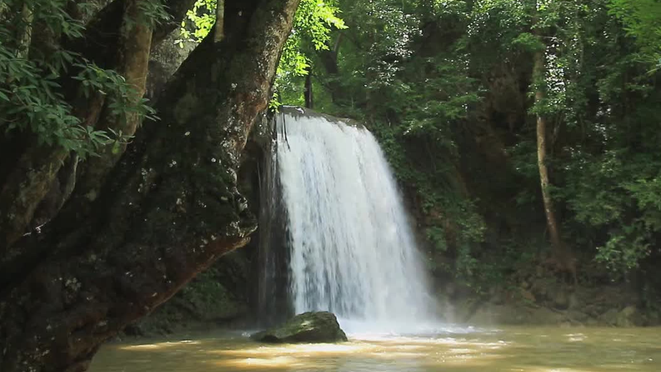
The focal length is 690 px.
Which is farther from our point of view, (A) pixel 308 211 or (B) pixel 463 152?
(B) pixel 463 152

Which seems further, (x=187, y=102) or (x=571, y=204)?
(x=571, y=204)

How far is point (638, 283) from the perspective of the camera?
17177 mm

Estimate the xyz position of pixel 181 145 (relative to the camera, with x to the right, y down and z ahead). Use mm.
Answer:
(-839, -225, 3871)

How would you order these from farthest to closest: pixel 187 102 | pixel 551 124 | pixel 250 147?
1. pixel 551 124
2. pixel 250 147
3. pixel 187 102

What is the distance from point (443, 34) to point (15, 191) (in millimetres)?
18828

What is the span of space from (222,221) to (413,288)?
47.8 feet

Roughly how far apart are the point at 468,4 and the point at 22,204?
59.9 feet

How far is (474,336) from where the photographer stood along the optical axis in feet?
44.3

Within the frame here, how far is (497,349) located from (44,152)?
827 centimetres

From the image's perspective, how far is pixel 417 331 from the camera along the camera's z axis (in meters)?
14.5

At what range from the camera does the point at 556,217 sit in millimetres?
18328

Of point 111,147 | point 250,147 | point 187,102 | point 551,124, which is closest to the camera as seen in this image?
point 187,102

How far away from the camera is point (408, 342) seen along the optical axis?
11727mm

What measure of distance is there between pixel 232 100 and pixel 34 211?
1551 millimetres

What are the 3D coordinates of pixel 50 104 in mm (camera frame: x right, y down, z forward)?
(-1355, -393, 3308)

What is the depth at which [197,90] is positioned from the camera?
4075 millimetres

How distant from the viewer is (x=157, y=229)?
3594mm

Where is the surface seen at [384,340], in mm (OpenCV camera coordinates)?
(945, 2703, 12158)

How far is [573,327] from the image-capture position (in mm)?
16036

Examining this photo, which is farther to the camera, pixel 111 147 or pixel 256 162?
pixel 256 162

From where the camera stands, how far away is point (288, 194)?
1571 cm

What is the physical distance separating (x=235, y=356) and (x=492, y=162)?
479 inches
